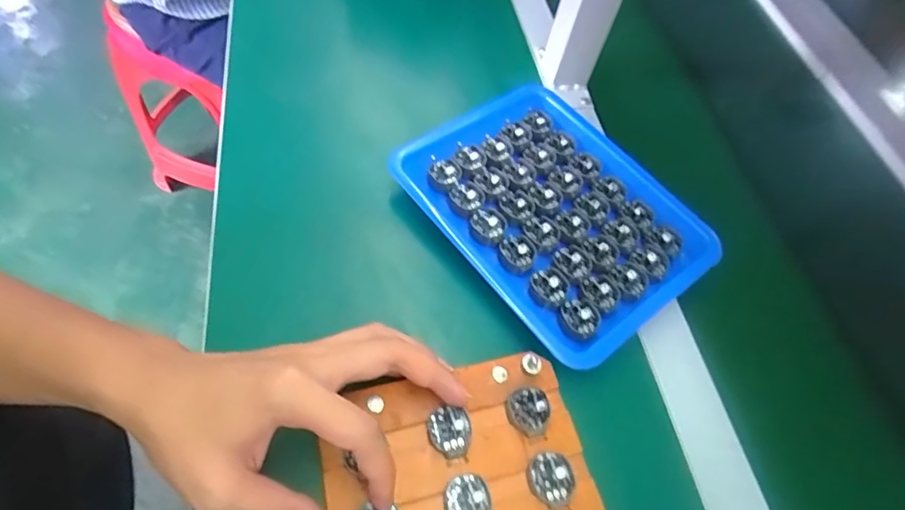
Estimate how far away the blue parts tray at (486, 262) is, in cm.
38.6
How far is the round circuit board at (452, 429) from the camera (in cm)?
29.2
